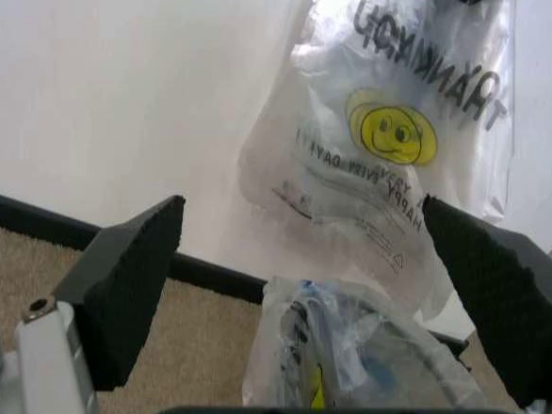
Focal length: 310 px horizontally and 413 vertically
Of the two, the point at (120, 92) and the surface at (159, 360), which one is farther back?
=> That's the surface at (159, 360).
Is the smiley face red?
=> No, the smiley face is yellow.
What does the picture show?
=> Two black gripper fingers are in front of translucent plastic bags, one lying on a white surface with a dark edge, with brown carpet-like flooring beside it.
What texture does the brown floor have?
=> It has a speckled, carpet-like texture.
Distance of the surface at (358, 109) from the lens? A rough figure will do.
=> About 41cm from the camera.
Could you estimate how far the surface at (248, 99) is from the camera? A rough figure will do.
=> Depth: 44cm.
